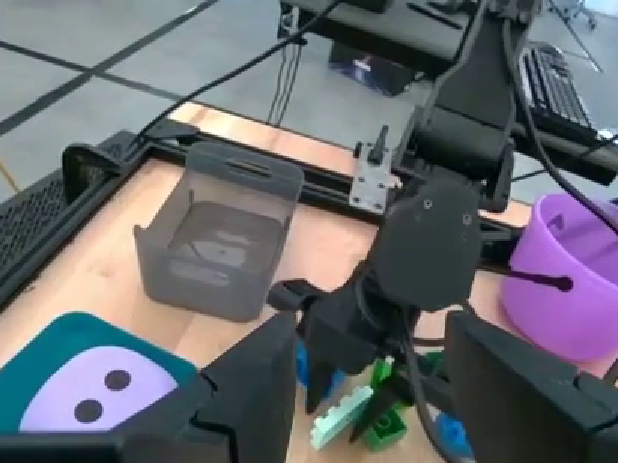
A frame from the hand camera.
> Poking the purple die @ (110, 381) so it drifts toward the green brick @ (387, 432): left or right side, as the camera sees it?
left
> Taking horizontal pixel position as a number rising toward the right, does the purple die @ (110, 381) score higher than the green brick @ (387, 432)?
no
